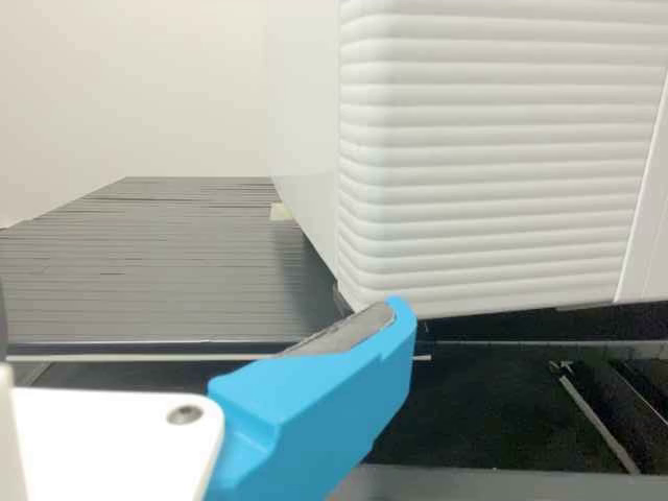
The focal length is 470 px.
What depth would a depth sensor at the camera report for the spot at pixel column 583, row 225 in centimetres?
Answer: 21.2
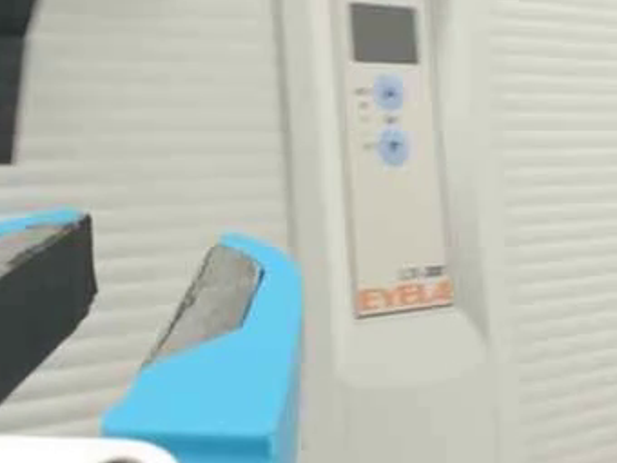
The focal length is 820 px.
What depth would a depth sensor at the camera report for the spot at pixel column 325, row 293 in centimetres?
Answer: 27.6
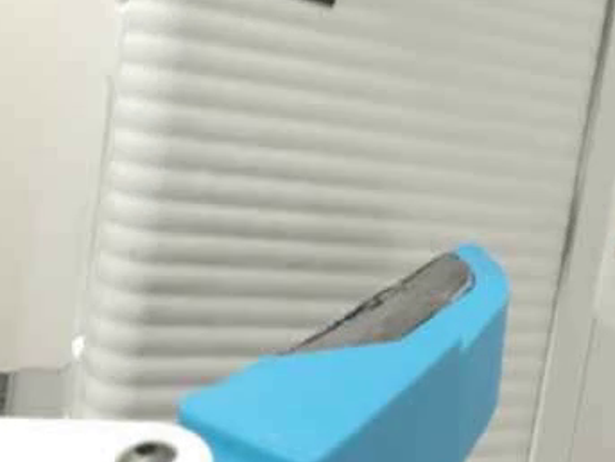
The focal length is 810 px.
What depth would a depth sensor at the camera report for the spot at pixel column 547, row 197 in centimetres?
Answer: 22.7
